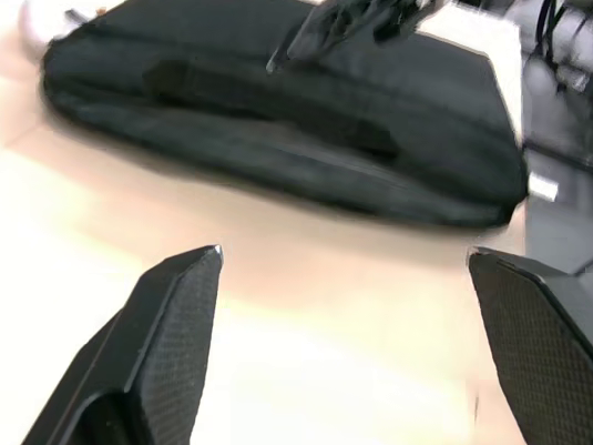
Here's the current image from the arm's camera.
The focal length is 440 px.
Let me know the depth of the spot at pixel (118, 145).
33.4 cm
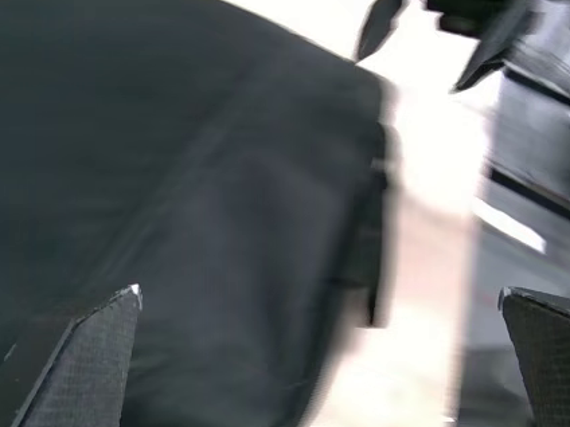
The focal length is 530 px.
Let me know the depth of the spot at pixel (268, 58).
37.2 cm
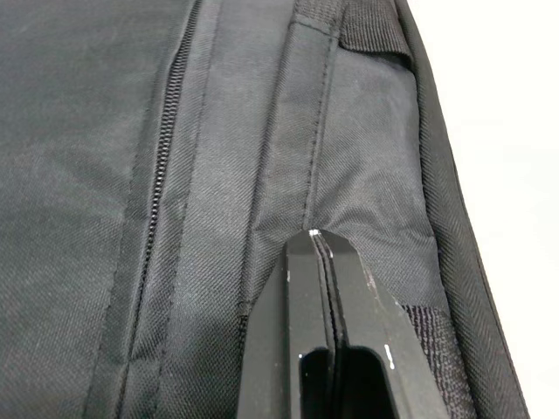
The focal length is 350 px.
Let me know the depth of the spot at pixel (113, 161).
10.7 cm
